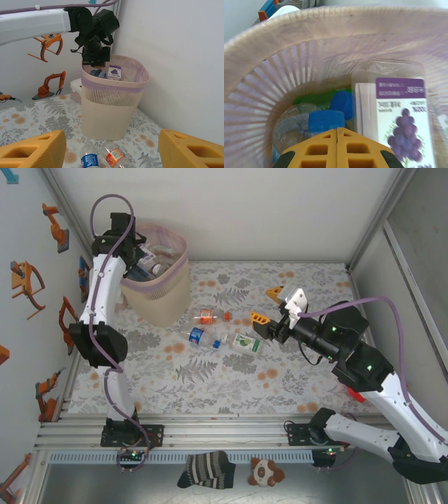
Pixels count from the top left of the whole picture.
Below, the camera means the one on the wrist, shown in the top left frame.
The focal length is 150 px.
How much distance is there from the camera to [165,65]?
28.99 inches

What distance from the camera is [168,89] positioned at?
0.745 m

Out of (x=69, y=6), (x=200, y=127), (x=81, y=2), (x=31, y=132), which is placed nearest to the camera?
(x=69, y=6)

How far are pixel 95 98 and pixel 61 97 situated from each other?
382mm

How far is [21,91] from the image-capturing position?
2.509ft

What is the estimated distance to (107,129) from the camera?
58.8 cm

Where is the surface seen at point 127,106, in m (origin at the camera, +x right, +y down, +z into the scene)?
(0.054, 0.079, 0.535)

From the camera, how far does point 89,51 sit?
0.477 m

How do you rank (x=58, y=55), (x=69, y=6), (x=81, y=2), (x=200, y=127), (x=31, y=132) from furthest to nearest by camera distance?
1. (x=58, y=55)
2. (x=81, y=2)
3. (x=200, y=127)
4. (x=31, y=132)
5. (x=69, y=6)

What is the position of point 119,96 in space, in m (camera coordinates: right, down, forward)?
(0.024, 0.041, 0.500)

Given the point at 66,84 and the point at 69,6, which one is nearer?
the point at 69,6

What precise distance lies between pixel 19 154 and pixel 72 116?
0.672m

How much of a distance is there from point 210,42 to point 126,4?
502mm

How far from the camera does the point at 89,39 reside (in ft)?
1.414

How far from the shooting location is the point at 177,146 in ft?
0.230

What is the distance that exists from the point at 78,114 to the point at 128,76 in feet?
1.006

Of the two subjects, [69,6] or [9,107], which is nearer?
[69,6]

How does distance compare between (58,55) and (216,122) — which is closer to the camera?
(216,122)

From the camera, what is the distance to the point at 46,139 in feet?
0.256

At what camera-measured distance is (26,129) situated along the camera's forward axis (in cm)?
60.5

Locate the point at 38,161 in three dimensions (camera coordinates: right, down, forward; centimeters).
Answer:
(-3.1, 3.2, 6.2)

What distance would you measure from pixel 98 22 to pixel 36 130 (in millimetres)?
493

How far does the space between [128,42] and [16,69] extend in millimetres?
610
